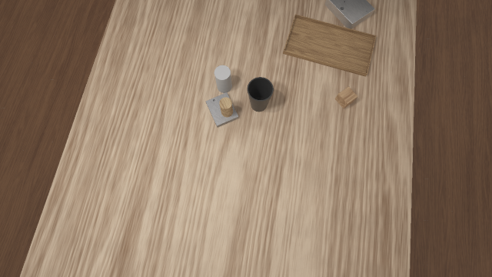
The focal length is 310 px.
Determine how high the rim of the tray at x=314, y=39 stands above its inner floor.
13 mm
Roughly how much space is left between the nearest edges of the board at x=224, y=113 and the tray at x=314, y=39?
215 mm
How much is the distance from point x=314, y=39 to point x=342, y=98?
221 mm
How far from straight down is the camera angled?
16 deg
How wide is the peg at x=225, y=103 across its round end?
34 mm
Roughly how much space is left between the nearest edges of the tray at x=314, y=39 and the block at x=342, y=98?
67 mm
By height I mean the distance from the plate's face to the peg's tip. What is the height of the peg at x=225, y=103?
63 mm
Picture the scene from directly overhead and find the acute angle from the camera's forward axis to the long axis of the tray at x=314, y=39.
72 deg
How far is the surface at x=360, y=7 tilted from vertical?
90 deg
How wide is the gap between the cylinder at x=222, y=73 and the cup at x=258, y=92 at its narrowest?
61 mm
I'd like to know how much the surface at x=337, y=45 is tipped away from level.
0 deg
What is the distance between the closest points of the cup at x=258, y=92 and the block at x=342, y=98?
193 mm
